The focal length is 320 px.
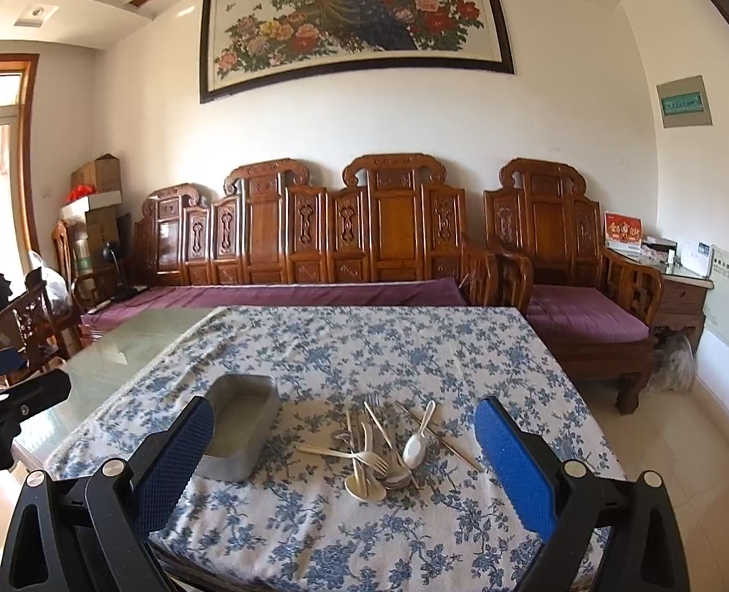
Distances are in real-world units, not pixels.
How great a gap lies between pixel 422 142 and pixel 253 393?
4.805ft

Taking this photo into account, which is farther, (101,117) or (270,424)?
(101,117)

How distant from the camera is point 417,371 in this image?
2.122 feet

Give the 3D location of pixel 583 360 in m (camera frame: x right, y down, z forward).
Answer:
(0.826, 0.226, 0.983)

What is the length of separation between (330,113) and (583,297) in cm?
157.2

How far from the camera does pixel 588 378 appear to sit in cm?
100.7

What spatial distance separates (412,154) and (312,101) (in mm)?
628

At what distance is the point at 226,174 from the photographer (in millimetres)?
1693

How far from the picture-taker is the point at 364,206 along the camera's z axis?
159.2 cm

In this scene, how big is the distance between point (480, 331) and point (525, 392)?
0.275m

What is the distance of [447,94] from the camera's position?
141.0cm

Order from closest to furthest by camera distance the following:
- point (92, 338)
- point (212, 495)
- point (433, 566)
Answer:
1. point (433, 566)
2. point (212, 495)
3. point (92, 338)

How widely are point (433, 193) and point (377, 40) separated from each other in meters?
0.927

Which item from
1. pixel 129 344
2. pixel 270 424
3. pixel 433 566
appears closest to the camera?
pixel 433 566

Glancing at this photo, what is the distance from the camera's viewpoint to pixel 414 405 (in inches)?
21.36

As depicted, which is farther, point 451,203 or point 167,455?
point 451,203

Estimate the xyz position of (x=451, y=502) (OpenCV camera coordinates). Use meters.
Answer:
(0.117, 0.264, 0.341)

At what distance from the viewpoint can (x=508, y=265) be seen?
108.8 cm

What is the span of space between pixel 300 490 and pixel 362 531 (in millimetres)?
108

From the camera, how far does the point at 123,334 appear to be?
0.856m

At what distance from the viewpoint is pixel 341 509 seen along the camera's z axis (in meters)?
0.342

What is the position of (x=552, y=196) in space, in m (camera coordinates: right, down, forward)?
(0.999, -0.536, 1.430)

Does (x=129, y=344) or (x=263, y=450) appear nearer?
(x=263, y=450)
